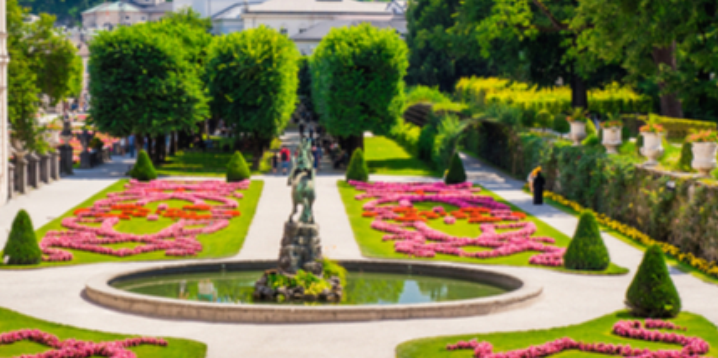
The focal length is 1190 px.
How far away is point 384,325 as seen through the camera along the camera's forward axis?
19780 mm

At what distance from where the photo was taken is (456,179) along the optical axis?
146 ft

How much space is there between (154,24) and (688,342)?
49765 millimetres

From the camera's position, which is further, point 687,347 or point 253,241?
point 253,241

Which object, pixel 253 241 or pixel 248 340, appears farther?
pixel 253 241

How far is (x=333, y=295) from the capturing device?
21966 mm

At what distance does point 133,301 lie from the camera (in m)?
20.9

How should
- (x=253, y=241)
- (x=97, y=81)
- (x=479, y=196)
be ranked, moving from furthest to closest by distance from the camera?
(x=97, y=81) → (x=479, y=196) → (x=253, y=241)

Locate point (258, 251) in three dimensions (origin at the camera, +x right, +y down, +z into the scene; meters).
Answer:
(-2.38, 1.72, 28.13)

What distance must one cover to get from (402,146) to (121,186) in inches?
905

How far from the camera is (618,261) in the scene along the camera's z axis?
27.4 meters

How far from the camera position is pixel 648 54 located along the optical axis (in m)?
47.4

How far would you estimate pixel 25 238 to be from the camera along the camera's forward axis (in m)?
25.5

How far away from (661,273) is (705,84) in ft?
83.5

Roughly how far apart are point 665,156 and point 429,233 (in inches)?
304

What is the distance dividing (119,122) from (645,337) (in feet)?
119

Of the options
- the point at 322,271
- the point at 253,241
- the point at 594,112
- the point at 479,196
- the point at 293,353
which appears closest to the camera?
the point at 293,353

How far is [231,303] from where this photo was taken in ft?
66.9

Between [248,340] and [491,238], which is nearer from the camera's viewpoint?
[248,340]

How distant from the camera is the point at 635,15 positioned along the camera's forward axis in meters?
42.6

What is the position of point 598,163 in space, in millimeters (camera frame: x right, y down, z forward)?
(7047, -478, 35748)

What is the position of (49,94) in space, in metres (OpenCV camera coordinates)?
(-13.26, -3.61, 50.13)

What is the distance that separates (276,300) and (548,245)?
9810 millimetres
